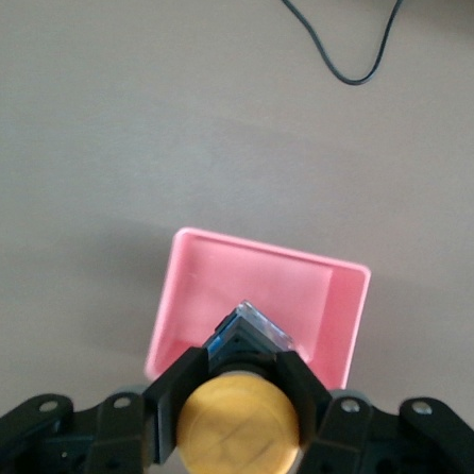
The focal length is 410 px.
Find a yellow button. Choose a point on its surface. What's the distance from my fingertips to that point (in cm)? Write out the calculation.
Where the fingertips would meet: at (245, 370), depth ≈ 16.4 cm
Yellow button: at (238, 423), depth ≈ 12.3 cm
Ahead = object depth - fingertip depth = 12.3 - 16.4 = -4.1 cm
Right of the fingertips ≈ 0.1 cm
Down from the fingertips ≈ 0.1 cm
Total distance = √(ahead² + right² + down²) = √((-4.1)² + 0.1² + 0.1²) = 4.1 cm
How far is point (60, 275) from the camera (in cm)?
34.2
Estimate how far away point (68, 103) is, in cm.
34.2
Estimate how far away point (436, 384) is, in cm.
38.5
